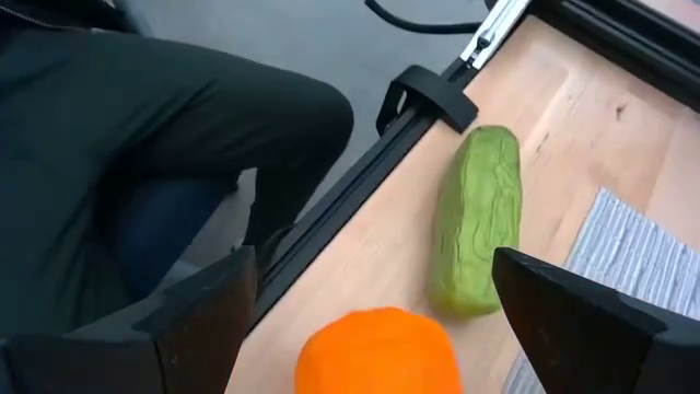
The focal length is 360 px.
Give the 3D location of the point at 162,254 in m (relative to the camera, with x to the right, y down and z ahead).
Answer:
(-0.243, 0.073, 0.463)

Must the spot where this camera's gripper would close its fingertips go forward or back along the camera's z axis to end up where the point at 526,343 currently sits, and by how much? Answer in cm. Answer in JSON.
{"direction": "back", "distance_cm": 1.9}

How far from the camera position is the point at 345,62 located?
4.370 feet

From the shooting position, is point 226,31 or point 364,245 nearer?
point 364,245

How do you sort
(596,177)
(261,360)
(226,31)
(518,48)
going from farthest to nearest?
(226,31) > (518,48) > (596,177) > (261,360)

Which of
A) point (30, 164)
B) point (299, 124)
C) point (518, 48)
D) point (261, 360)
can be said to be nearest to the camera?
point (261, 360)

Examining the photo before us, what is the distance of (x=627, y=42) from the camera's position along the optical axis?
12.09 inches

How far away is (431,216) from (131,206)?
39.8 cm

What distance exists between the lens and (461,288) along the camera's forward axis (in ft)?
0.526

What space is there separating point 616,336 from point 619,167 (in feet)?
0.802

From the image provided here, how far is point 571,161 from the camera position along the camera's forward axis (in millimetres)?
250

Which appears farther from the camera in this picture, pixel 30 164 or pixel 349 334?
pixel 30 164

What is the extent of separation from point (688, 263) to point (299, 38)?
1377 millimetres

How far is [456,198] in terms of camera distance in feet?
0.608

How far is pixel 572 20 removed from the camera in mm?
319

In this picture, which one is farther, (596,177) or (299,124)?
(299,124)

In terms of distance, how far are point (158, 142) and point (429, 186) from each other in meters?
0.369

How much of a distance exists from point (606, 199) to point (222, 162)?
0.428 meters

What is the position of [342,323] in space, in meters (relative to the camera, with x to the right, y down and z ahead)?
(-0.002, 0.045, 0.128)

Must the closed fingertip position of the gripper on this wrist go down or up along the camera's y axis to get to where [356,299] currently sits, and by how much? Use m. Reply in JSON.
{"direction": "down", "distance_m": 0.033}

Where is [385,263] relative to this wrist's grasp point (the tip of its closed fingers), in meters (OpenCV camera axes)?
(0.010, 0.017, 0.086)

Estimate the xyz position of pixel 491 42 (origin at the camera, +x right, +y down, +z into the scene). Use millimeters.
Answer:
(113, -123, 277)

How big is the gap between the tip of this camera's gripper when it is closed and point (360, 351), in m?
0.032

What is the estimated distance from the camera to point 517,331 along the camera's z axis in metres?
0.094

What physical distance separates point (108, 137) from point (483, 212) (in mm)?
425

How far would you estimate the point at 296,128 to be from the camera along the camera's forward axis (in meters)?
0.492

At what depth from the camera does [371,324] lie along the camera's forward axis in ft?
0.403
